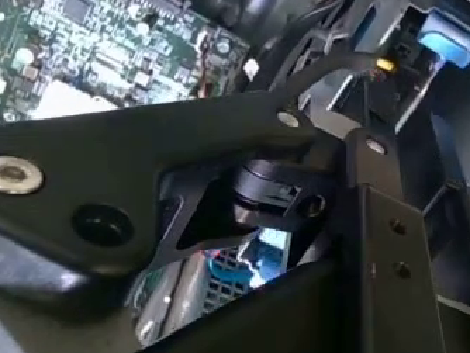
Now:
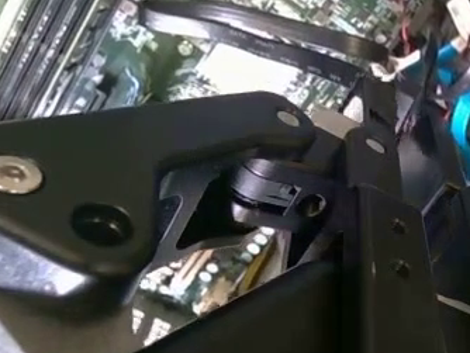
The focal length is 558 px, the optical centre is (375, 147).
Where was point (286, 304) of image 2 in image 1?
on the gripper
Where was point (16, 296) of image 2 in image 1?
on the gripper
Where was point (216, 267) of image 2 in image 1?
hidden
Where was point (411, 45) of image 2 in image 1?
hidden
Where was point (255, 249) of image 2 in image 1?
hidden
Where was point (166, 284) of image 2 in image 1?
hidden
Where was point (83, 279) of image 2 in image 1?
on the gripper
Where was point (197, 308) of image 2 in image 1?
hidden
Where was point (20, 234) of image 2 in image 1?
on the gripper
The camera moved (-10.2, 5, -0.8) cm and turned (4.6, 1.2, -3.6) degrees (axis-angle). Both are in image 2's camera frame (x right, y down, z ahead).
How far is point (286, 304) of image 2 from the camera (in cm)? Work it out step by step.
Same point in image 1: it moves with the camera, so can't triangulate
Depth by eye ~ 7.7 cm
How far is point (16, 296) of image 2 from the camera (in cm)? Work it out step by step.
Same point in image 1: it moves with the camera, so can't triangulate
Depth by eye ~ 6.4 cm
